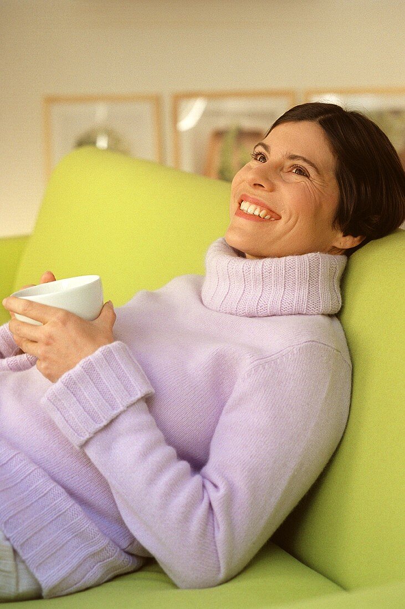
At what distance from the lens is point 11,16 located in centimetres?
385

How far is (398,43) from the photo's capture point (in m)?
3.91

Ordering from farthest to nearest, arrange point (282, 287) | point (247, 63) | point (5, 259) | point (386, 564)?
point (247, 63), point (5, 259), point (282, 287), point (386, 564)

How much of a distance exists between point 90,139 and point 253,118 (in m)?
0.88

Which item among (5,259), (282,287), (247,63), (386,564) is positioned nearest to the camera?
(386,564)

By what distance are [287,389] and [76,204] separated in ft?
4.61

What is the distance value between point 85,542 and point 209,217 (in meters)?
0.91

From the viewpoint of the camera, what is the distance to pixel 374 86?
395 centimetres

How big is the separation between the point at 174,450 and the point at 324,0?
3.32 m

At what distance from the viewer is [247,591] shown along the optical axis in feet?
3.39

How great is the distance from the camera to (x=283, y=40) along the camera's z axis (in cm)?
391

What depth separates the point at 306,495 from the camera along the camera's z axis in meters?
1.23

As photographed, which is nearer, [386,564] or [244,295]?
[386,564]

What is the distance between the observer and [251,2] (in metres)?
3.86

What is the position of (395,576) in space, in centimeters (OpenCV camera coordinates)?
(26, 36, 101)

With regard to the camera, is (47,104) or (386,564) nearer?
(386,564)

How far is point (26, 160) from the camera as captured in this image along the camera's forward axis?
405 centimetres

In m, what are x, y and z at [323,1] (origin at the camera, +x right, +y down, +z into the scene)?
(0.61, -1.53, 3.83)

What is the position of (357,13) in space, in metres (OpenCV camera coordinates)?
(0.79, -1.48, 3.85)

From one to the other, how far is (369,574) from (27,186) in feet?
11.1

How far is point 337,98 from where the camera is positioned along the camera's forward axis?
13.0ft

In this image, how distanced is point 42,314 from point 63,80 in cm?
311

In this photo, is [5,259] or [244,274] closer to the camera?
[244,274]
